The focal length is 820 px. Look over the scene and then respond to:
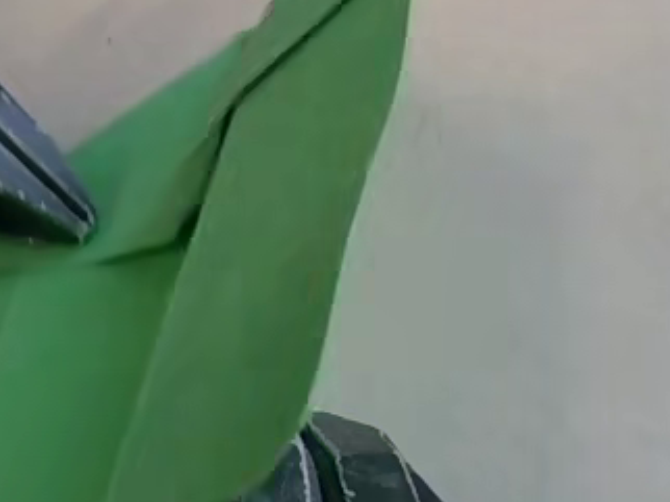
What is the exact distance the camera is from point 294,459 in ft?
0.251

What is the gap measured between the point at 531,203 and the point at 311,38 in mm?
45

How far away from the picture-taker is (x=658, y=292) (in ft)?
0.397

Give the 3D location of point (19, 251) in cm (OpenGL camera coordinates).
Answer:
(-6.7, 0.0, -16.8)

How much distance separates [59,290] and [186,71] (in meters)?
0.060

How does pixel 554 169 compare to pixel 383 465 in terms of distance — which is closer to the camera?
pixel 383 465

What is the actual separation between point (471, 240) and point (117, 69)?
0.106 meters

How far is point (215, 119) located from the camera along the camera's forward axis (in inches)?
6.45

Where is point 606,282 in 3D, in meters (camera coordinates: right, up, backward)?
(0.039, -0.005, -0.124)

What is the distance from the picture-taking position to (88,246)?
0.530 feet

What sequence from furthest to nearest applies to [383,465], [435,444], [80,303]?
[80,303], [435,444], [383,465]

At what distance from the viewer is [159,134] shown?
0.175 meters

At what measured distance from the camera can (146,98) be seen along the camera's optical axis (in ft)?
0.608

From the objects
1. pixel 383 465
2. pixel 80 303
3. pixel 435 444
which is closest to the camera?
pixel 383 465

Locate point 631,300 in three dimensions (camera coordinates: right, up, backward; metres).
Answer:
(0.042, -0.007, -0.121)

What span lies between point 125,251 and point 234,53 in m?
0.053

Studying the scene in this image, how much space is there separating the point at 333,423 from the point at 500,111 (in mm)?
80

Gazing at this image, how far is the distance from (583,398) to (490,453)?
0.58 inches

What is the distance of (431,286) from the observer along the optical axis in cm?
12.9

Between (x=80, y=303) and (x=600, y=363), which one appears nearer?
(x=600, y=363)

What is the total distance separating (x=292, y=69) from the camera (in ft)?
0.455

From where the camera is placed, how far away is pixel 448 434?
0.112m

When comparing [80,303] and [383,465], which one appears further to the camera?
[80,303]
